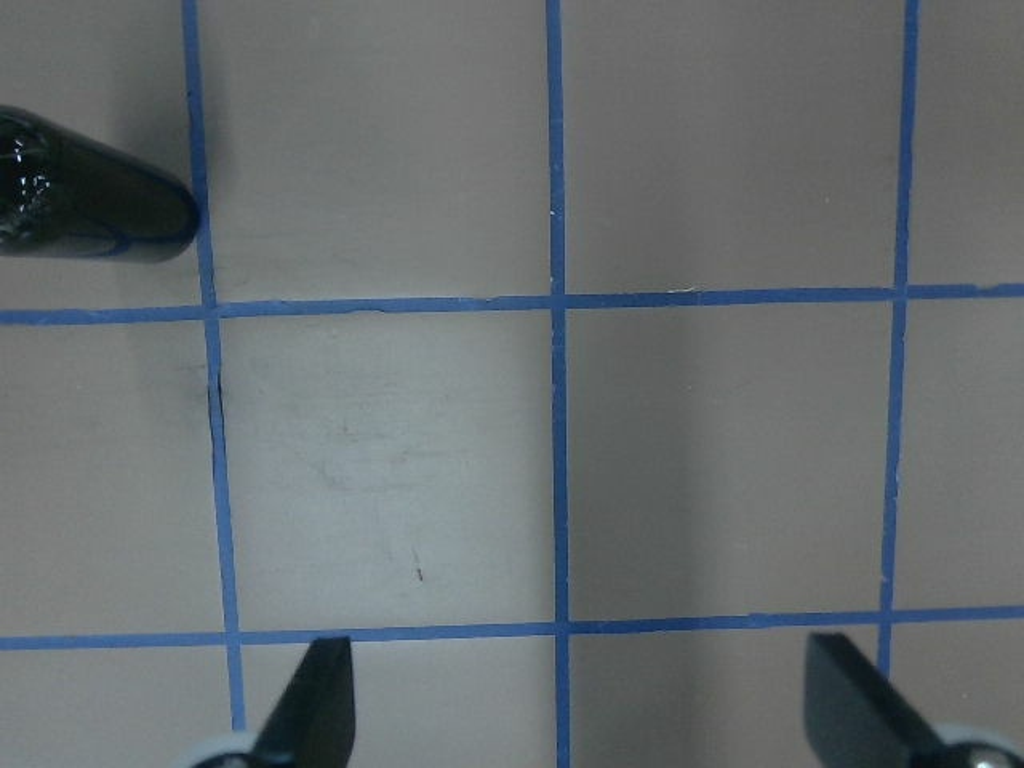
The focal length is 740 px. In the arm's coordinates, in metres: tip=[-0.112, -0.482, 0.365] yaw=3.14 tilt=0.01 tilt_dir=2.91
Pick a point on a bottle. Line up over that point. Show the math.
Bottle: pixel (80, 199)
Spot straight below the gripper: (527, 412)
Gap right in the picture: about -0.224 m
Gap up in the picture: about 0.131 m
Picture right, in the arm's axes = (cos(yaw), sin(yaw)) = (cos(3.14), sin(3.14)) = (-1.000, 0.002)
Picture up, in the arm's axes = (-sin(yaw), cos(yaw)) = (-0.002, -1.000)
Move = gap right * picture right + gap up * picture up = -0.224 * (-1.000, 0.002) + 0.131 * (-0.002, -1.000) = (0.224, -0.131) m
New position = tip + move = (-0.112, -0.482) + (0.224, -0.131) = (0.112, -0.613) m
Distance to move = sqrt(0.224^2 + (-0.131)^2) = 0.259 m
Lined up already (within 0.02 m)? 0.259 >= 0.02, so no
